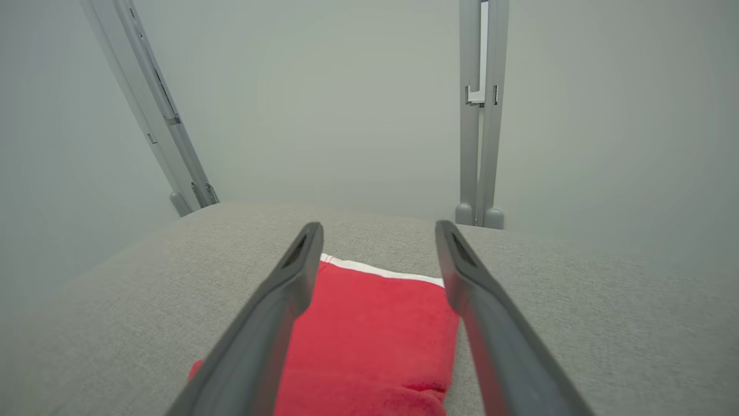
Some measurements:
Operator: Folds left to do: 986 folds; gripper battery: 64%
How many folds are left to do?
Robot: There are 986 folds left to do.
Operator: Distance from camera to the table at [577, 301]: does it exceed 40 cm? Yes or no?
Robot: No.
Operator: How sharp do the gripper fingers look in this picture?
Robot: Blurry and out of focus
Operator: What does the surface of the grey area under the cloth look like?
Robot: It has a fine, speckled grey texture.
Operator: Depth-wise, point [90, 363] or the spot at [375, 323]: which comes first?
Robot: The spot at [375, 323].
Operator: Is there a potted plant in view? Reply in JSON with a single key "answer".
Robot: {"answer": "no"}
